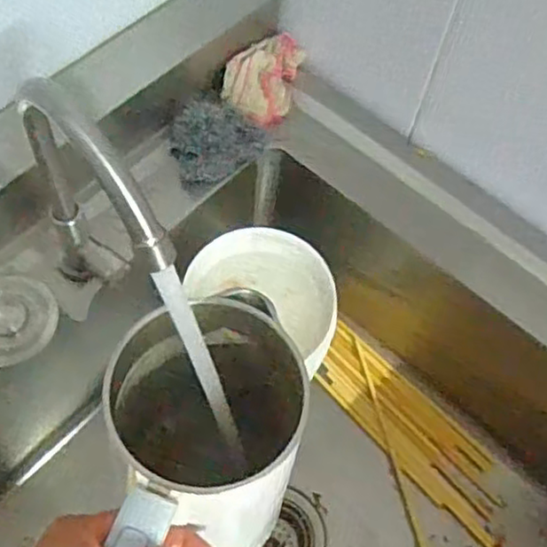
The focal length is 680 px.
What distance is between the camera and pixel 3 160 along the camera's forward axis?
56.7 centimetres

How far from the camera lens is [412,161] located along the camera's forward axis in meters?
0.728

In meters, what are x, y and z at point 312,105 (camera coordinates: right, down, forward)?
(0.042, -0.182, 0.726)

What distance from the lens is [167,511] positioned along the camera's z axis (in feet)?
1.309

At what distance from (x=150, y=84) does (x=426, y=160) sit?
300mm

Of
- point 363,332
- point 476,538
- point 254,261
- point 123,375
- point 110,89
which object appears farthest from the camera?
point 363,332

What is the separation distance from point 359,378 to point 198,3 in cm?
46.0

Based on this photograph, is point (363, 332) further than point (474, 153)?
Yes

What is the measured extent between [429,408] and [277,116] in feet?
1.266

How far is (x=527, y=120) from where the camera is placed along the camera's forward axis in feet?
2.215

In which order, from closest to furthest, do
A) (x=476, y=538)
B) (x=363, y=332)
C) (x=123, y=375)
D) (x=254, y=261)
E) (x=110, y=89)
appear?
(x=123, y=375) < (x=110, y=89) < (x=254, y=261) < (x=476, y=538) < (x=363, y=332)

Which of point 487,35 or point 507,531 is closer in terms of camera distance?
point 487,35

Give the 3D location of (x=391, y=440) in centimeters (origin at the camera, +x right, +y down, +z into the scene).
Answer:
(13.5, 19.0, 79.7)

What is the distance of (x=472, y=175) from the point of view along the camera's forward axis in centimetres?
71.5

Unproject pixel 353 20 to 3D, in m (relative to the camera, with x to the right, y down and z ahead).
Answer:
(0.083, -0.263, 0.697)

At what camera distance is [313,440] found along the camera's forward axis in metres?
0.801

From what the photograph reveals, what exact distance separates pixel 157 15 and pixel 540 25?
1.190ft

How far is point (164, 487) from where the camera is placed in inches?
16.15

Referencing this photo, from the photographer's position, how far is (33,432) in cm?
74.6

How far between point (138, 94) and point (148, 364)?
0.871 ft

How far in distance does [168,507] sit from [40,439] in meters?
0.404

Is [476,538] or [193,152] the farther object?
[476,538]

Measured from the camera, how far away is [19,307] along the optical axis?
22.74 inches
